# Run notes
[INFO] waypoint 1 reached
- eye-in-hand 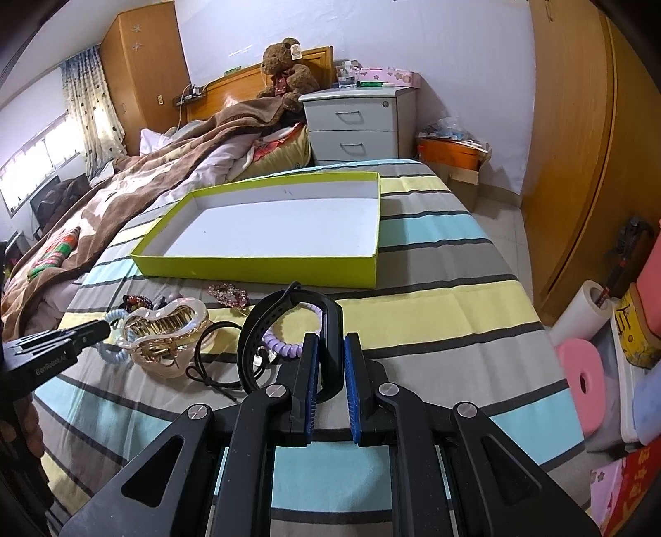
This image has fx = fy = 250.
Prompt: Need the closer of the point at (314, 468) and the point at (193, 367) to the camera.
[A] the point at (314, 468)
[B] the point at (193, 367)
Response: A

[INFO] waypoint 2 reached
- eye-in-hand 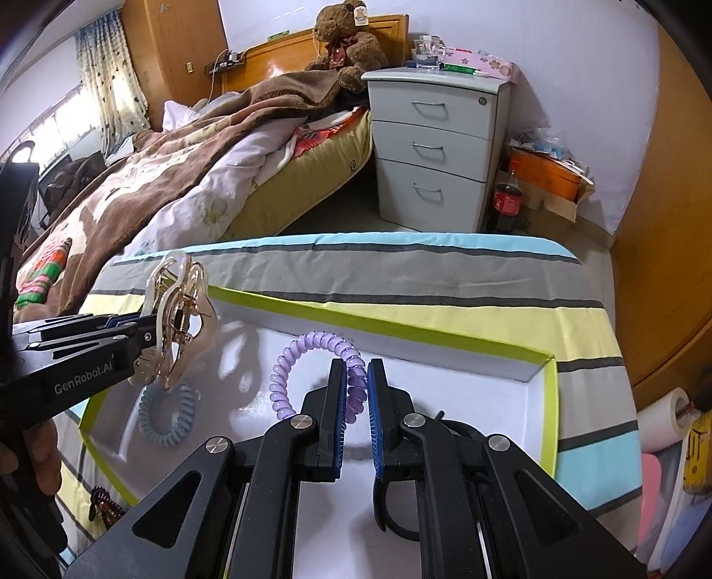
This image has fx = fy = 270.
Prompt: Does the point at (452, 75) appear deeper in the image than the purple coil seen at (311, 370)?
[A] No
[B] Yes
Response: B

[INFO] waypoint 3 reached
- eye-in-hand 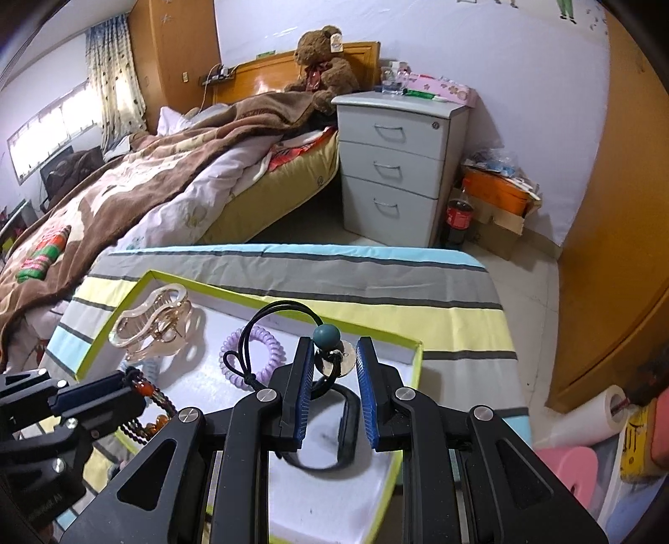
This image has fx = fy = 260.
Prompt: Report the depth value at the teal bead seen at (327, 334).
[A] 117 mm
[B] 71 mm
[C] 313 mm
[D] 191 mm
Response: A

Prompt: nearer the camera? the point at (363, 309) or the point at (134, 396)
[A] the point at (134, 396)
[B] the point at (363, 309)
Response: A

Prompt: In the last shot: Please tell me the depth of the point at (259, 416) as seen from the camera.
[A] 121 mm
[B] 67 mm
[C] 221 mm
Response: B

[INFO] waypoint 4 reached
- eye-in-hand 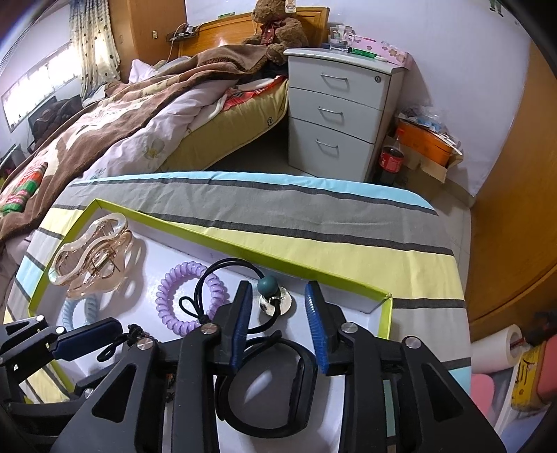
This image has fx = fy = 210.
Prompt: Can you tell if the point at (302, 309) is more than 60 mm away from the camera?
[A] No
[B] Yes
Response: B

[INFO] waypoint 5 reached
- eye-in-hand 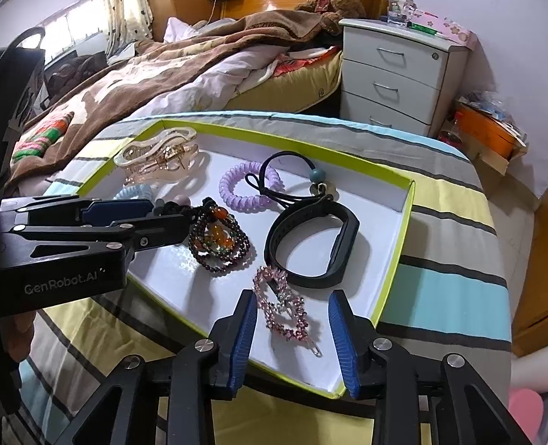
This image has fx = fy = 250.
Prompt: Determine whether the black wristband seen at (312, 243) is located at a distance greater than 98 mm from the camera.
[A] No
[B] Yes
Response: B

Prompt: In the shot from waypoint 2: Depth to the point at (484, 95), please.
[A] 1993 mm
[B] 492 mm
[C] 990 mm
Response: B

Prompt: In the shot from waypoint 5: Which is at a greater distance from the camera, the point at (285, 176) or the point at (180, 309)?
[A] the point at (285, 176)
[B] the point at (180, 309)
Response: A

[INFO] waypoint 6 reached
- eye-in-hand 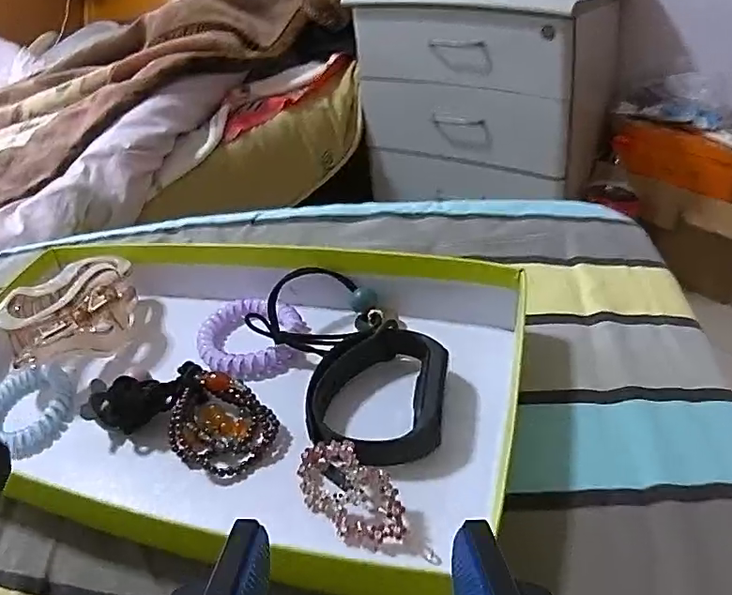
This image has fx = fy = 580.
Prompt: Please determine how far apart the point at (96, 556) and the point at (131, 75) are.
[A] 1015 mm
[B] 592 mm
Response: A

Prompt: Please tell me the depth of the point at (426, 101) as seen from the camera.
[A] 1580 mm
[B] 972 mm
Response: B

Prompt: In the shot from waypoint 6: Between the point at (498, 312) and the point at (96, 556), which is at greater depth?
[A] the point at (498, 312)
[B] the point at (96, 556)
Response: A

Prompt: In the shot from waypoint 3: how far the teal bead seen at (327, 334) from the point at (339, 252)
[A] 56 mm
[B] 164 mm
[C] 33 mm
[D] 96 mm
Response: B

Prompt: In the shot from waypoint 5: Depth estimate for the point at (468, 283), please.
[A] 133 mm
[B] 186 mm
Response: A

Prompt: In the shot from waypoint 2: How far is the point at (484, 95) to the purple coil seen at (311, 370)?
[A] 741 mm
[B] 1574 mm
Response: A

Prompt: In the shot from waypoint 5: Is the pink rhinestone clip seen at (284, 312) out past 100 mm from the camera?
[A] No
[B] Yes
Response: B

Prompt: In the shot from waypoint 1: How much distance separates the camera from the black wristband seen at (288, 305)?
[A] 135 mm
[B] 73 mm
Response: A

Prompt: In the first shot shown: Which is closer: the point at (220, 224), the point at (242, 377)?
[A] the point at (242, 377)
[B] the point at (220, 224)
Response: A

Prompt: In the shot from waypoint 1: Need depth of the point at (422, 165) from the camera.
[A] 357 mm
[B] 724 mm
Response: A

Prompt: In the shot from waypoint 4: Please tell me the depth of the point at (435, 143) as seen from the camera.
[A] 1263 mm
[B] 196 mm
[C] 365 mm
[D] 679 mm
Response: D

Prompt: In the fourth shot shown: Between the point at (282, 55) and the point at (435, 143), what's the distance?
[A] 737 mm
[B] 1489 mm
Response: A

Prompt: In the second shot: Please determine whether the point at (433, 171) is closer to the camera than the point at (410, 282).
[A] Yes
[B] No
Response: B

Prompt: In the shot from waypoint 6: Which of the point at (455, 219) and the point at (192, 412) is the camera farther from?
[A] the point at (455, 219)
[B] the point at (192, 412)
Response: A

